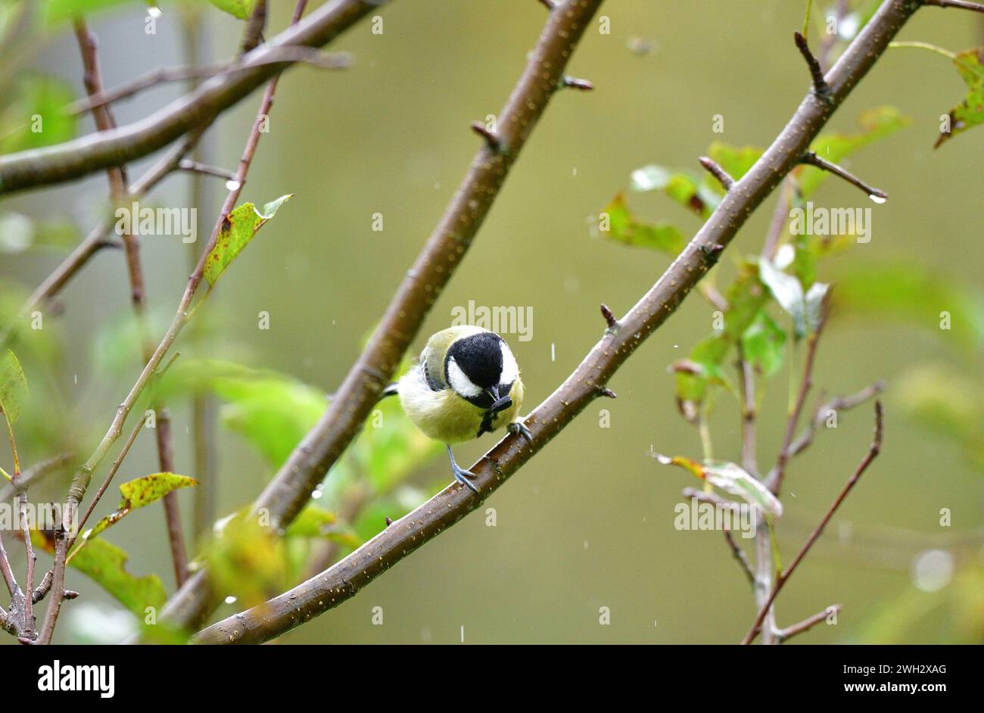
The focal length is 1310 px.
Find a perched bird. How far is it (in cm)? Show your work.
Position in the image: (462, 390)
Opposite edges: (456, 479), (471, 328)
Span in the image = √((471 - 456)² + (479 - 328)²) = 152 px
Actual span ≈ 7.8 cm
Depth = focal length · actual span / span in the image = 1310 · 7.8 / 152 = 67.2 cm
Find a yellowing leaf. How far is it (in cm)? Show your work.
Position in the image: (112, 574)
Opposite edges: (32, 530), (163, 603)
Span in the image = √((163 - 32)² + (603 - 530)²) = 150 px
Actual span ≈ 5.9 cm
Depth = focal length · actual span / span in the image = 1310 · 5.9 / 150 = 51.5 cm
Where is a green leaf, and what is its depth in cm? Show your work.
Position in the image: (252, 403)
Opposite edges: (171, 368), (311, 426)
Span in the image = √((311 - 171)² + (426 - 368)²) = 152 px
Actual span ≈ 7.3 cm
Depth = focal length · actual span / span in the image = 1310 · 7.3 / 152 = 62.9 cm
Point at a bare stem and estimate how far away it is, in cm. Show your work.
Position in the image: (820, 525)
Opposite edges: (744, 643), (879, 401)
Span in the image = √((879 - 744)² + (643 - 401)²) = 277 px
Actual span ≈ 10.7 cm
Depth = focal length · actual span / span in the image = 1310 · 10.7 / 277 = 50.6 cm
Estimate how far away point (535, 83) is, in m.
0.543
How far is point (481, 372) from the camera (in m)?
0.649
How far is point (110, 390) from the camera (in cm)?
53.2
